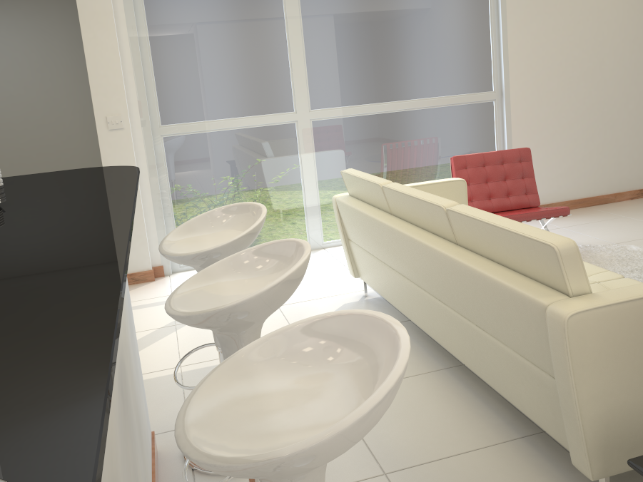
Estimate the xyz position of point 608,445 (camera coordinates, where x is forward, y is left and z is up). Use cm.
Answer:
(203, -91, -65)

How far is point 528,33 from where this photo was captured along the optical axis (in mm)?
5903

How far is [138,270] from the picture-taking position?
5.33 metres

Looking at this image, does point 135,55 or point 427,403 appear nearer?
point 427,403

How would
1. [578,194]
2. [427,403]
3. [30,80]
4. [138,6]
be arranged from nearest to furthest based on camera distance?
[427,403] → [138,6] → [578,194] → [30,80]

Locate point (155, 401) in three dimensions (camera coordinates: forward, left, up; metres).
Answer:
(3.24, 0.83, -0.80)

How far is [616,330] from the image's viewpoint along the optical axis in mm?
1947

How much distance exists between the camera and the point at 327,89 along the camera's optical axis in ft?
18.3

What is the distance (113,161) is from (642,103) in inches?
206

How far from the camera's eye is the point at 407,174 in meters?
5.95

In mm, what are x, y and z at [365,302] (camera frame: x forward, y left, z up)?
(4336, -302, -419)

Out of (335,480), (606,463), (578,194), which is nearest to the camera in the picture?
(606,463)

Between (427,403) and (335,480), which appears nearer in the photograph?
(335,480)

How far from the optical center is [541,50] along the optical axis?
5.97m

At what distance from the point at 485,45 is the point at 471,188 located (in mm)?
1658

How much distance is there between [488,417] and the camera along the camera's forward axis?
2.77m

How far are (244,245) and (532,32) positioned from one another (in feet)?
15.2

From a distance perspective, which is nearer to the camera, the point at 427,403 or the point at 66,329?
the point at 66,329

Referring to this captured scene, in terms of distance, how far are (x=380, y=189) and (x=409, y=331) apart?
0.90 meters

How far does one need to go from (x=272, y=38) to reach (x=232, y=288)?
3899mm

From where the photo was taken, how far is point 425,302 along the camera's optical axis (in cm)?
314

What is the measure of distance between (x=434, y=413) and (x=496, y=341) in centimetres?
56

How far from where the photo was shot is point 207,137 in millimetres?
5399
